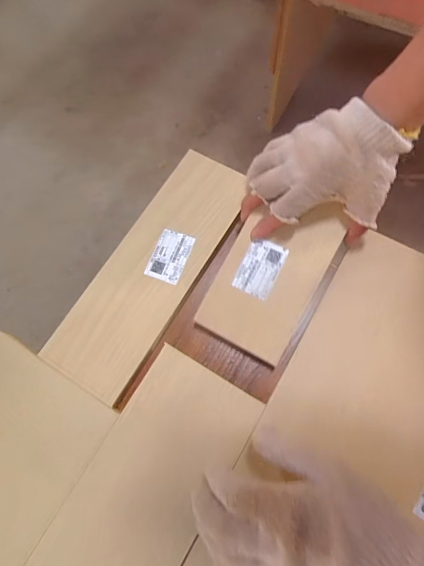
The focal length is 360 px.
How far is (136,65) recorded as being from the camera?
1.288 metres

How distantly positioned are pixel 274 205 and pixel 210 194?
0.097 meters

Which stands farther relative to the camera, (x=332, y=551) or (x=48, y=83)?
(x=48, y=83)

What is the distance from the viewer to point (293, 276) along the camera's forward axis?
14.86 inches

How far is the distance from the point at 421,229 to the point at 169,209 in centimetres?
88.5

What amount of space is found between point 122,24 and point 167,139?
515mm

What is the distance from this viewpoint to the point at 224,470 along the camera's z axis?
282 mm

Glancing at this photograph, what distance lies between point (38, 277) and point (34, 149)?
43.3 cm

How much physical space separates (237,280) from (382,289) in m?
0.154

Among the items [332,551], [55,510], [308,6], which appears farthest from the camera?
[308,6]

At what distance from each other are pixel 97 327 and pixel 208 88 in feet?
3.466

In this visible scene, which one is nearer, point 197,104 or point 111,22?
point 197,104

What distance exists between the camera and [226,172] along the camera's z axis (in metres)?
0.435

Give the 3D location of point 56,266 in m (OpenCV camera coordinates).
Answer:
(-0.497, -0.053, 1.139)

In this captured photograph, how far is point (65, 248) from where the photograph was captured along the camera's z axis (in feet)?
3.792

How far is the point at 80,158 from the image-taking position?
116.4 cm

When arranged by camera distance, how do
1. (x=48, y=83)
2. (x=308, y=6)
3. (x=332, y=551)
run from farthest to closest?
1. (x=48, y=83)
2. (x=308, y=6)
3. (x=332, y=551)

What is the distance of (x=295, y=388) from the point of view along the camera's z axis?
360 mm

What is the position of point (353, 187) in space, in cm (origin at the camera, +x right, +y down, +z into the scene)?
(13.4, -9.1, 33.9)

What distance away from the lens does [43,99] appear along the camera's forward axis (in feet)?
4.015

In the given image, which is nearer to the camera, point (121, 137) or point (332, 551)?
point (332, 551)

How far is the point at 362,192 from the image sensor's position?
34.3cm

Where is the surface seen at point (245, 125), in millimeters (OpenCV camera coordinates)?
(108, -505, 1148)
